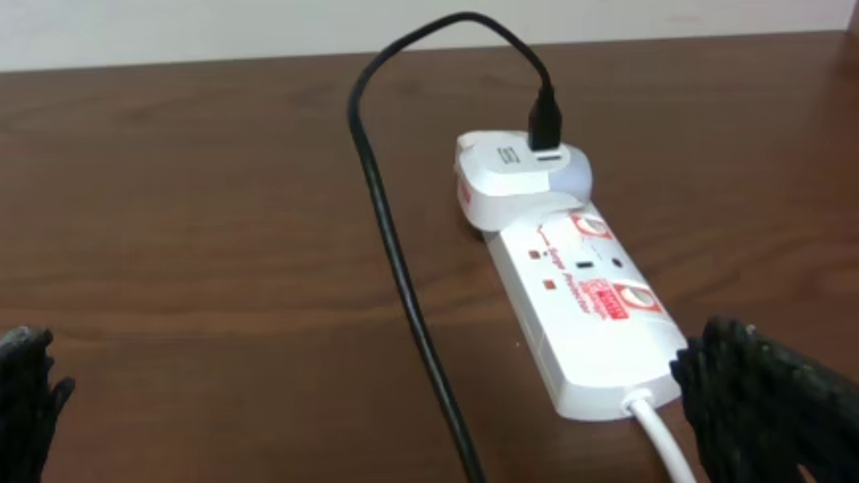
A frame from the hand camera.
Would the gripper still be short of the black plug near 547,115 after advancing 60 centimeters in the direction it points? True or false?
False

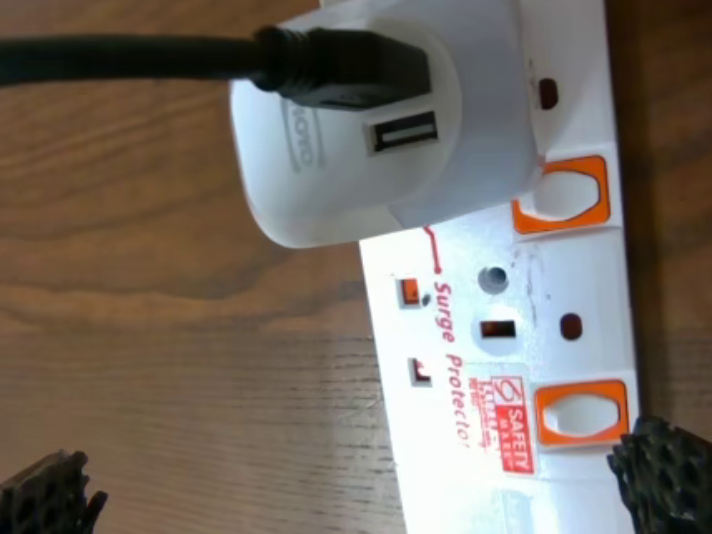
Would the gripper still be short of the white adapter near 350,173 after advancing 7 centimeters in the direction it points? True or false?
False

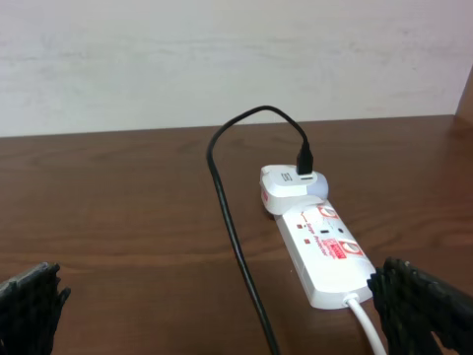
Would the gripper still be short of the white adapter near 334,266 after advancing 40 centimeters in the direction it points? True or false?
False

